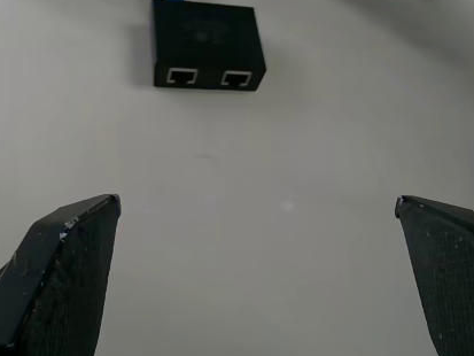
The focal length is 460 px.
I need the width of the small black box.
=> Around 4.8 cm across.
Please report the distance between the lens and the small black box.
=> About 19.8 cm.
